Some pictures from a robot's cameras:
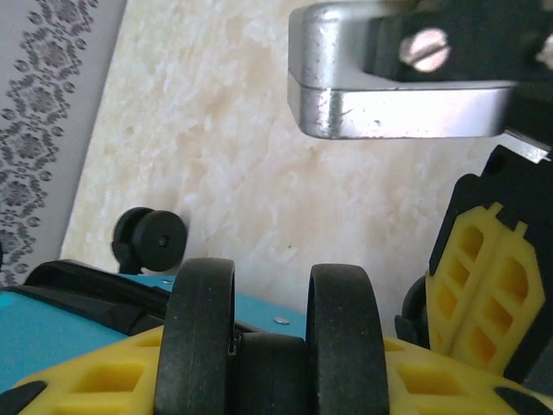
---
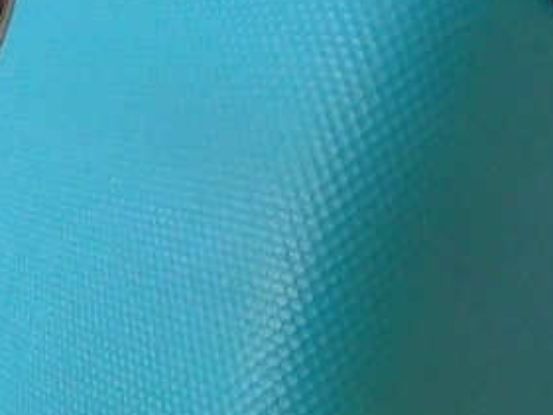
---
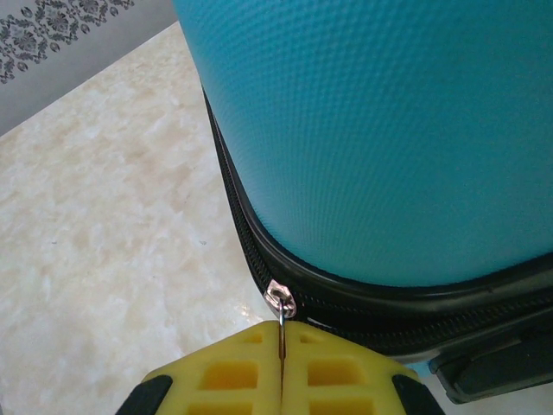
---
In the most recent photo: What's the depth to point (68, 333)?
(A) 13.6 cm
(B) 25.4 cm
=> B
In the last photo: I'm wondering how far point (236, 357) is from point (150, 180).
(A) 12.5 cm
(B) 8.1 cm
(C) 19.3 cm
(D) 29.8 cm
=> D
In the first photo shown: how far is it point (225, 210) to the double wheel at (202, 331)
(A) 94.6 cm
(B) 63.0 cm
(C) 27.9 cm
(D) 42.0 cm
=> C
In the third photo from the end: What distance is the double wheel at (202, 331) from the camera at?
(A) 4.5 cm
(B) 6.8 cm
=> B
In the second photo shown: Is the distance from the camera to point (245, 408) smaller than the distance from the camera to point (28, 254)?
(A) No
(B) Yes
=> B
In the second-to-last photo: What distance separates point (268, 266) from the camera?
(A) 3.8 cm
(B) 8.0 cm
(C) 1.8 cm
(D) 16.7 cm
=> B
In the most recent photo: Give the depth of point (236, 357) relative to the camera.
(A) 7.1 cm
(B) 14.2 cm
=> A
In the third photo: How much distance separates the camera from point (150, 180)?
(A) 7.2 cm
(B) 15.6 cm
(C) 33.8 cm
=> C
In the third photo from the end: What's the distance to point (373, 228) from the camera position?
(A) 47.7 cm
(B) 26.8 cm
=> B
